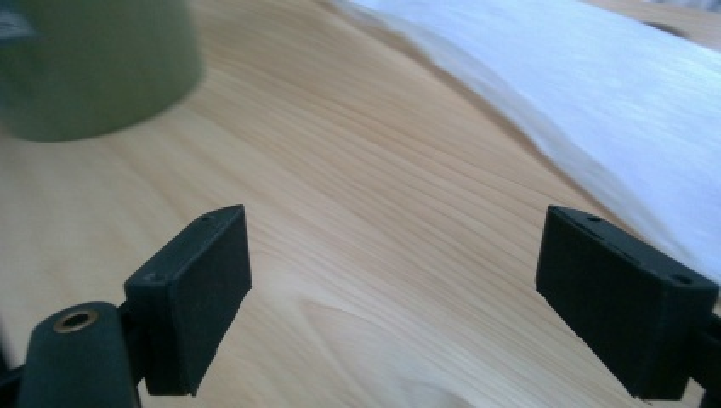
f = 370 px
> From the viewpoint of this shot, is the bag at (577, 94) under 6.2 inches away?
no
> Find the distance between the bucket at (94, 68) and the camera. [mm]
It's about 248 millimetres away.
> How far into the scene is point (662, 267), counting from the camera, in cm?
Looks like 6.6 centimetres.
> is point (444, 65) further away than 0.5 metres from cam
no
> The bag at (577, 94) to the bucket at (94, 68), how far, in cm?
Around 34.7 centimetres, point to point.
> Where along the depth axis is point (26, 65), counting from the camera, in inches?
Looks like 9.2 inches.
